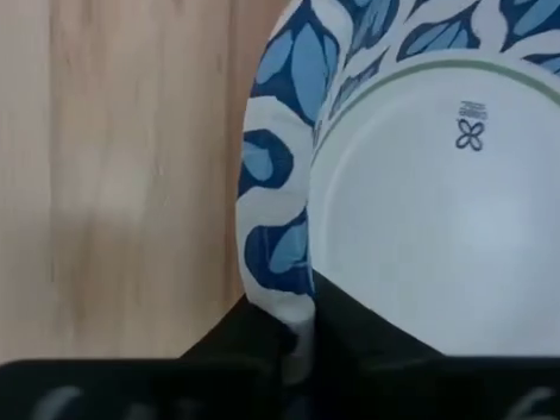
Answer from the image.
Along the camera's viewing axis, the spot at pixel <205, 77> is 0.120 meters out.
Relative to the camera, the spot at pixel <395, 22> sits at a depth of 0.115 meters.
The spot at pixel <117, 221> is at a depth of 0.117 meters.
